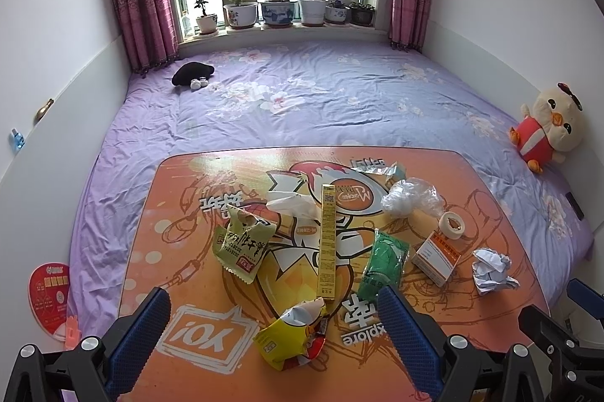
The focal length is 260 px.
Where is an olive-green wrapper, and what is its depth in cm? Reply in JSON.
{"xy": [244, 244], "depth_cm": 23.6}
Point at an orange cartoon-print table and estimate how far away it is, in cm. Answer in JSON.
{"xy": [209, 401], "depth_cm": 17.5}
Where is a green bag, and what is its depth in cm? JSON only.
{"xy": [385, 263], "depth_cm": 25.2}
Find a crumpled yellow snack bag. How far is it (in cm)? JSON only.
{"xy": [290, 336], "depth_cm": 18.7}
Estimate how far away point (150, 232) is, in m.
0.292
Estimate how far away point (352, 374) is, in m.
0.190
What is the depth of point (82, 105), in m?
0.685
